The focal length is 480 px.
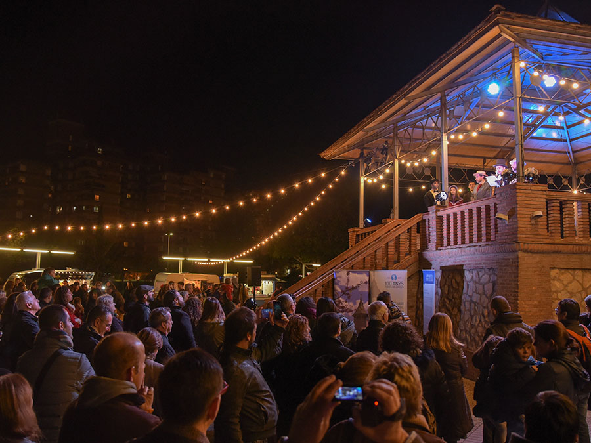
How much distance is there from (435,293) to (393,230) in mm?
2736

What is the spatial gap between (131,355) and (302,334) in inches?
80.2

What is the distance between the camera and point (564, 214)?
8.82 metres

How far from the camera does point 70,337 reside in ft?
12.2

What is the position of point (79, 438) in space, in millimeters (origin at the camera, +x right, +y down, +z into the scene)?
(-972, 976, 2139)

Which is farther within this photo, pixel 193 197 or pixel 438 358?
pixel 193 197

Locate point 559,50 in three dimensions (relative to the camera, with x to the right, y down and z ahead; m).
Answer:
(5.42, -3.52, 10.16)

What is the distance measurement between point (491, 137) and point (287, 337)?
14343 millimetres

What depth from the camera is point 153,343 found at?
12.6 feet

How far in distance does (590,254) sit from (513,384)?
606cm

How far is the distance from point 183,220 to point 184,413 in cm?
6946

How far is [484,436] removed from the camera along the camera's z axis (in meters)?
4.63

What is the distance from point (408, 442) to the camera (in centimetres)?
171

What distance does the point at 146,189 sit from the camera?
77560mm

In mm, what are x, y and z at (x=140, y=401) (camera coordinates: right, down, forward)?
(-745, 867, 2305)

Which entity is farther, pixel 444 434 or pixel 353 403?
pixel 444 434

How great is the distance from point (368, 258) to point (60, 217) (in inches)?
2628

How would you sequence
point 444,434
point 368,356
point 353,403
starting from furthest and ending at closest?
point 444,434 > point 368,356 > point 353,403

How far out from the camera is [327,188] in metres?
17.8

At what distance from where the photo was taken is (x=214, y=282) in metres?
22.1

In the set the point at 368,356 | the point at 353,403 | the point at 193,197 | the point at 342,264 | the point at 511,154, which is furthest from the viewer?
the point at 193,197

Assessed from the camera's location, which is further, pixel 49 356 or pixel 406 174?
pixel 406 174

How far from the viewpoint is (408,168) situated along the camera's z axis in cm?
1772
